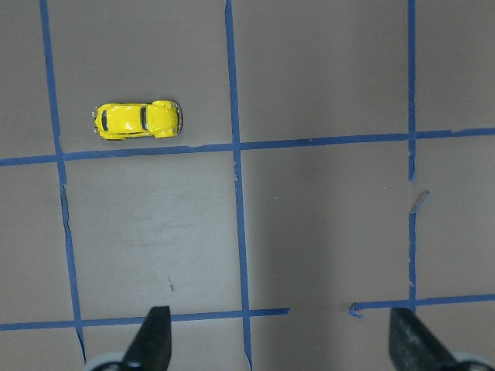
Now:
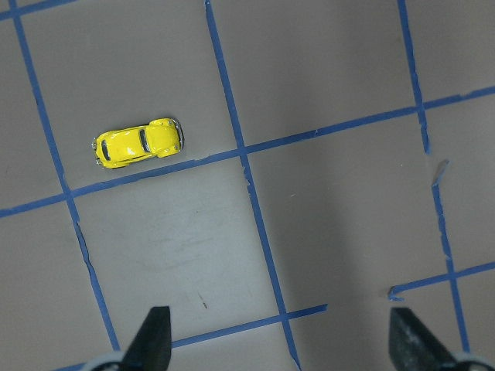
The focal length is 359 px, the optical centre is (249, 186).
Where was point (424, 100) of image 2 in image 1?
[416, 130]
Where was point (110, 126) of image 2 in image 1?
[114, 98]
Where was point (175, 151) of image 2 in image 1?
[172, 134]
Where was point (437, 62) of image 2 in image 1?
[435, 97]
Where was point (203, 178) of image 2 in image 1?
[193, 165]
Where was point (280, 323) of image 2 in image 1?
[241, 318]
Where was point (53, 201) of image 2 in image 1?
[44, 160]
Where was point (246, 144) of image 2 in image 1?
[241, 141]
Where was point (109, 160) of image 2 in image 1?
[106, 131]
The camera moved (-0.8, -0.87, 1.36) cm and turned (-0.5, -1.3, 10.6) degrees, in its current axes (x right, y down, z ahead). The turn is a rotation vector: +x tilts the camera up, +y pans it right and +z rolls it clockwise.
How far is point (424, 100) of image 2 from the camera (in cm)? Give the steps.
Same point in image 1: (416, 130)
Lens distortion: small
Without the rotation = (416, 130) rotated by (0.5, 1.3, -10.6) degrees = (413, 95)
Disparity in x = 413 - 424 = -11 px
Pixels from centre = 413 - 249 = 164 px
Depth = (focal length * move right - pixels from centre * move ahead) / disparity = (359 * (-0.8) - 164 * 1.36) / (-11) = (-287.2 - 223.04) / (-11) = -510.24 / (-11) = 46.4 cm
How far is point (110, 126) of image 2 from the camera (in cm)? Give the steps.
Same point in image 1: (114, 98)
Lens distortion: small
Without the rotation = (114, 98) rotated by (0.5, 1.3, -10.6) degrees = (109, 121)
Disparity in y = 121 - 126 = -5 px, too small to triangulate
Estimated depth: about 47.2 cm
